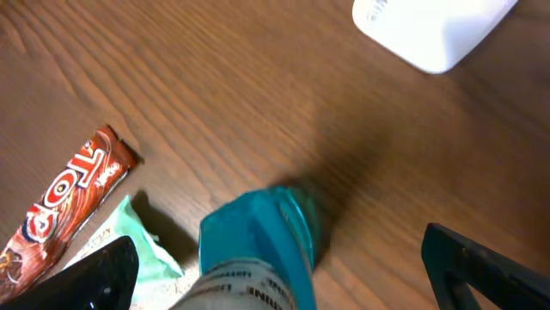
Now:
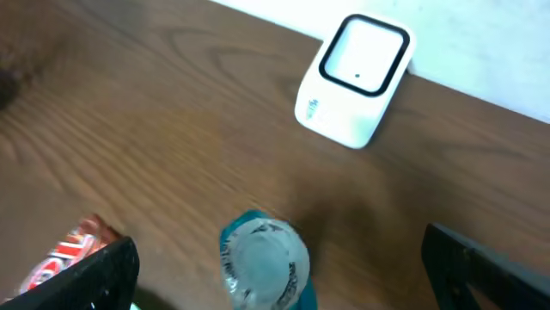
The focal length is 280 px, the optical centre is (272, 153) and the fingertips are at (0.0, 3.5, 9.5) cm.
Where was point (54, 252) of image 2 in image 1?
[70, 164]
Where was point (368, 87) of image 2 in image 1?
out of view
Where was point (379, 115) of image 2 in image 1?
[493, 22]
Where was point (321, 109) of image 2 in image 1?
[393, 9]
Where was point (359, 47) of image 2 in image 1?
out of view
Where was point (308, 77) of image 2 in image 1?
out of view
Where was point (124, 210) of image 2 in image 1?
[137, 125]
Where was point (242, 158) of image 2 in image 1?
[273, 72]
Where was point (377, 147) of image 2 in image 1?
[466, 72]
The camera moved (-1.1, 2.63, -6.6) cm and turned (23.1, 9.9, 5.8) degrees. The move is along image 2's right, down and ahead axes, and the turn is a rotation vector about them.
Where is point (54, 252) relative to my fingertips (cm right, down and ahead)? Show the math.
In image 1: (70, 164)
Lens distortion: small
Corrected for the turn = (70, 164) rotated by (-23.1, -9.9, -5.8) degrees = (-43, 331)
Disparity in x = -43 - 54 = -97 px
Pixels from centre = -43 - 272 = -315 px
Depth = (focal length * move right - pixels from centre * move ahead) / disparity = (280 * (-1.1) - (-315) * (-6.6)) / (-97) = (-308 - 2079) / (-97) = -2387 / (-97) = 24.6 cm
Right of the camera ~ -19.4 cm
Down from the camera ~ 8.8 cm
Offset = (right, down, depth) - fingertips = (-19.4, 8.8, 24.6) - (0.0, 3.5, 9.5) = (-19.4, 5.3, 15.1) cm
Would closing now pinch that exact spot? no
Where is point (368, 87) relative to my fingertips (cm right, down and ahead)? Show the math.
In image 1: out of view, so can't triangulate
Estimated depth ~ 27.2 cm
Right of the camera = (x - centre x) * depth / focal length = (368 - 272) * 27.2 / 280 = 9.3 cm
Down from the camera = (y - centre y) * depth / focal length = (87 - 153) * 27.2 / 280 = -6.4 cm
Offset = (right, down, depth) - fingertips = (9.3, -6.4, 27.2) - (0.0, 3.5, 9.5) = (9.3, -9.9, 17.7) cm
Would closing now pinch that exact spot? no
